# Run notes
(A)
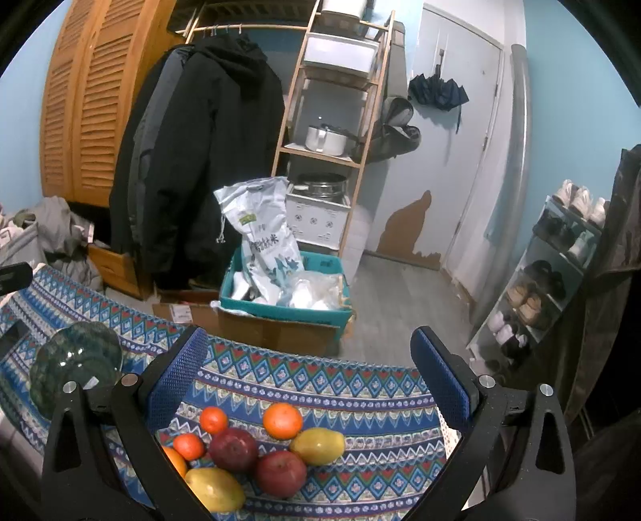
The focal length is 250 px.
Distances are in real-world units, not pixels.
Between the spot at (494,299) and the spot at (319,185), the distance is 1178 mm.
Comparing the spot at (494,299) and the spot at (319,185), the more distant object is the spot at (494,299).
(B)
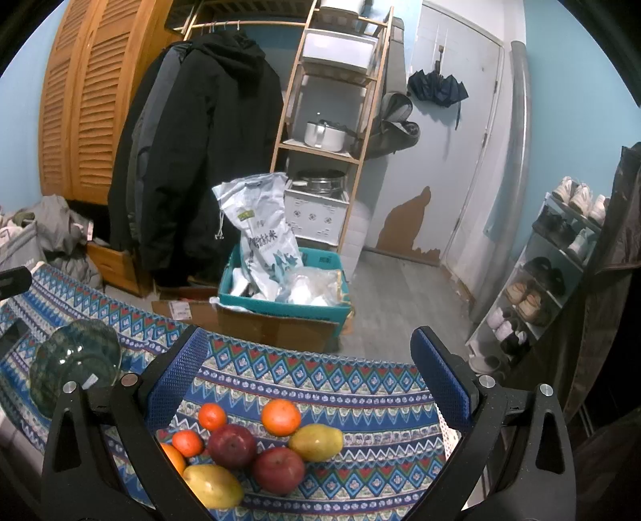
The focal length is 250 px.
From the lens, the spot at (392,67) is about 648 mm away.
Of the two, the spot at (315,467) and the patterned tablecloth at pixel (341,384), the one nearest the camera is the spot at (315,467).
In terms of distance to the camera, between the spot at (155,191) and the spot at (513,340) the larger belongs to the spot at (513,340).
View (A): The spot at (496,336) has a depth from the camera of 867 mm.
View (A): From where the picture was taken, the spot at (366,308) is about 1248 mm away.
